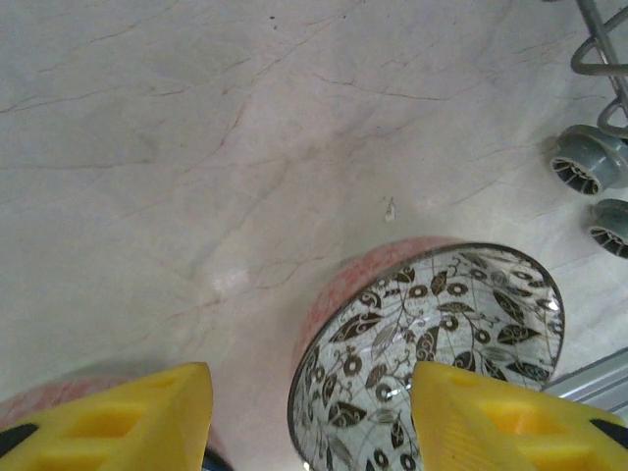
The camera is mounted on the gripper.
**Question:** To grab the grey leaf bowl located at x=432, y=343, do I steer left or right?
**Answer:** right

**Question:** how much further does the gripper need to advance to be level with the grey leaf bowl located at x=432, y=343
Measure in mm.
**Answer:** 86

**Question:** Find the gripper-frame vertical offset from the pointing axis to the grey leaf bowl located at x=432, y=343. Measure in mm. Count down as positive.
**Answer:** 64

